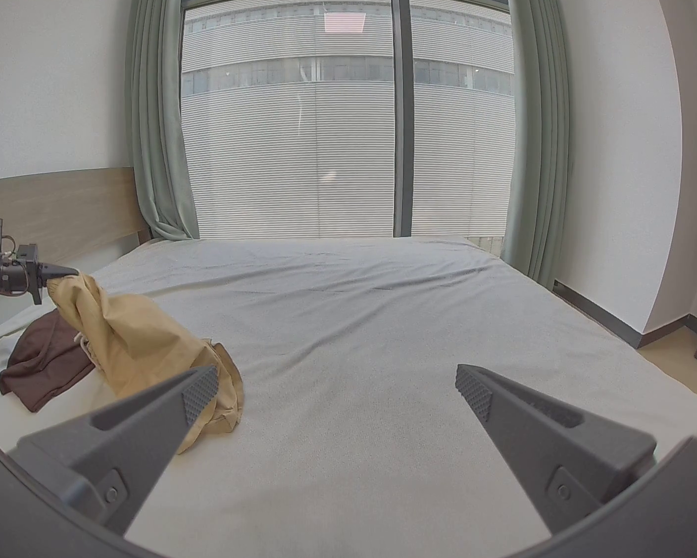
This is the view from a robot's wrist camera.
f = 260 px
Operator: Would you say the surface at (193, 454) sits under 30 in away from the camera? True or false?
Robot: true
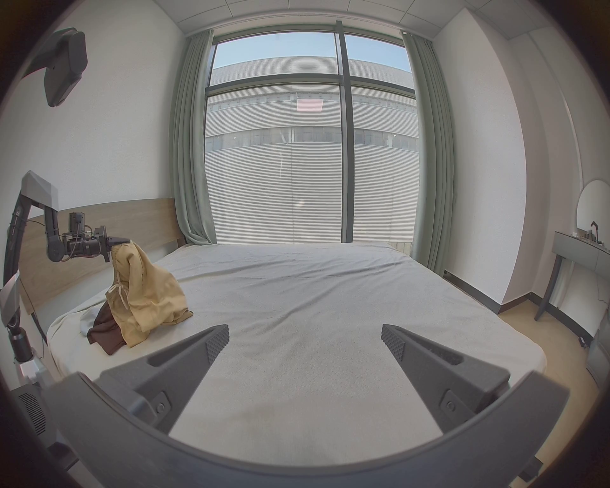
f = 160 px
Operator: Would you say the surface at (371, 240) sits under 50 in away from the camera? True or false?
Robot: false
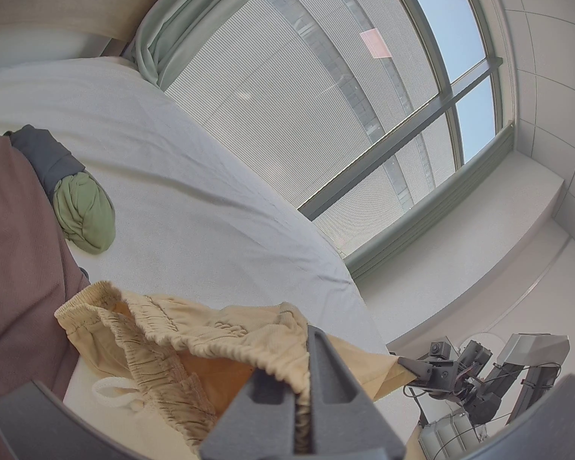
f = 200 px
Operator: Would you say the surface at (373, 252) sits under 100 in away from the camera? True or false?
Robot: true
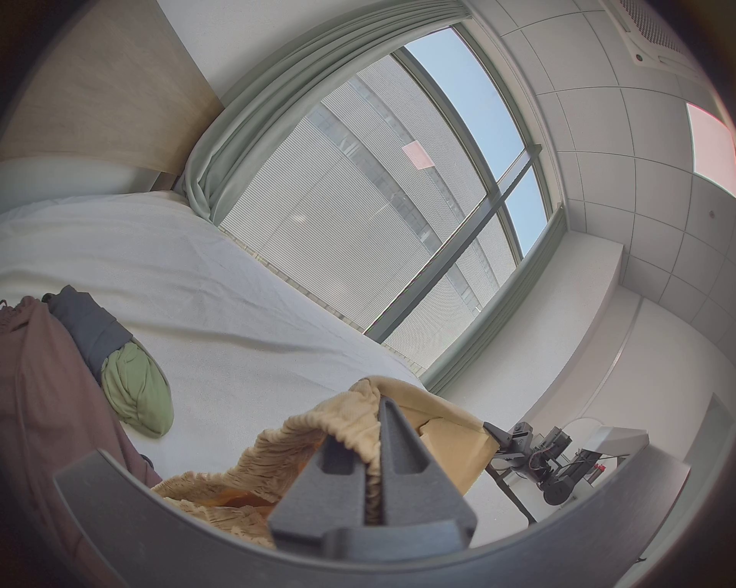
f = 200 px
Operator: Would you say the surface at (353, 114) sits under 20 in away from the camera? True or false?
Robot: false
